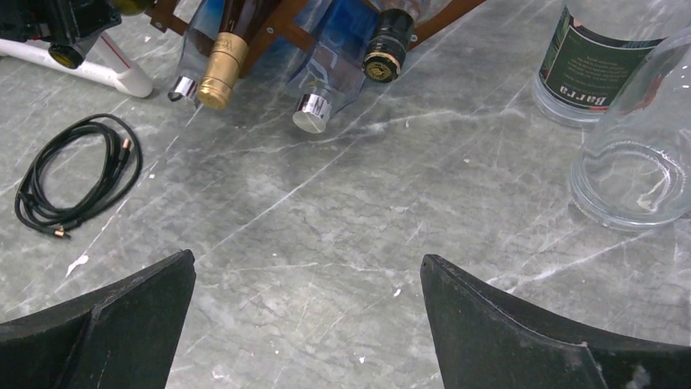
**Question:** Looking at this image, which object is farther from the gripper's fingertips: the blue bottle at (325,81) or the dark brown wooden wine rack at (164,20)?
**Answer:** dark brown wooden wine rack

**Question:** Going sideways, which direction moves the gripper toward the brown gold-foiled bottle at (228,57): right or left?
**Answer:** left

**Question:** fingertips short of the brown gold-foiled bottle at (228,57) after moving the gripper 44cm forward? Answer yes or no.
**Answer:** No

